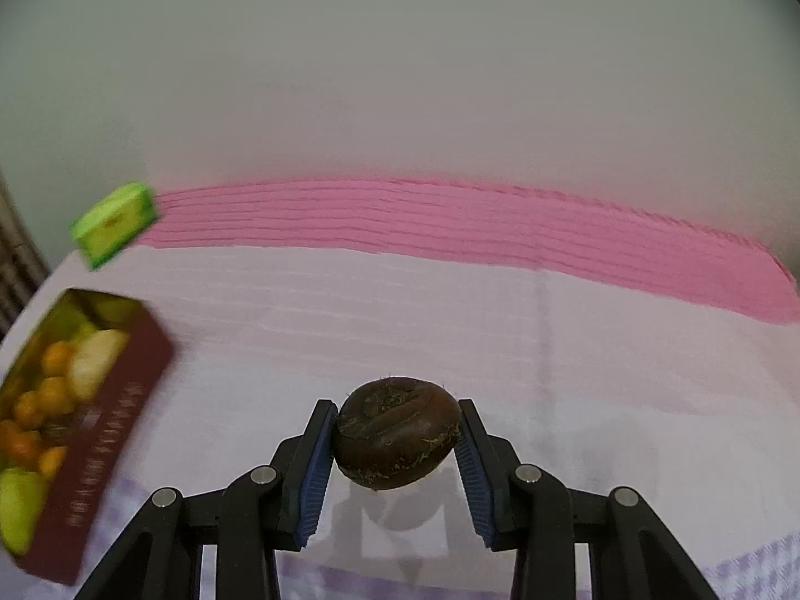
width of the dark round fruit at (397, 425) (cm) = 3.6
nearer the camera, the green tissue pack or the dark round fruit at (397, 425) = dark round fruit
